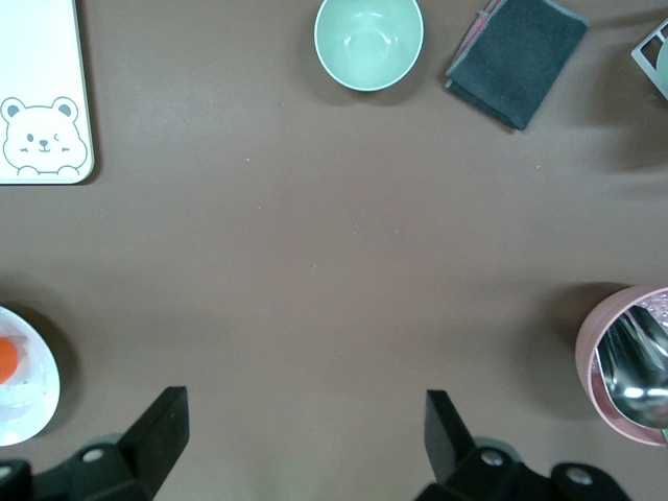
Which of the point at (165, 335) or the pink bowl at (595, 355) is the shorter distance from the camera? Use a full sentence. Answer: In this photo, of the point at (165, 335) and the pink bowl at (595, 355), the one closer to the camera is the pink bowl at (595, 355).
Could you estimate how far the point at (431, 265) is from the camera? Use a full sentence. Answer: The camera sees the point at (431, 265) at a depth of 21.1 inches.
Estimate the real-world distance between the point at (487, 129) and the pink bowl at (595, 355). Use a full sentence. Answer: The straight-line distance between the point at (487, 129) and the pink bowl at (595, 355) is 12.1 inches.
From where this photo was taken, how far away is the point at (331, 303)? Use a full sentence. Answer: The estimated depth of the point at (331, 303) from the camera is 21.8 inches.
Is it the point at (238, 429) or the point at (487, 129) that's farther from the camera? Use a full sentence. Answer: Given the point at (238, 429) and the point at (487, 129), the farther one from the lens is the point at (238, 429).
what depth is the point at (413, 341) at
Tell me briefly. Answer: The point at (413, 341) sits 22.0 inches from the camera.
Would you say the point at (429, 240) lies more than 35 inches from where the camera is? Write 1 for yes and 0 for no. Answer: 0
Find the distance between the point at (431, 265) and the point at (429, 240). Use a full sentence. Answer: The vector from the point at (431, 265) to the point at (429, 240) has a length of 1.3 inches.
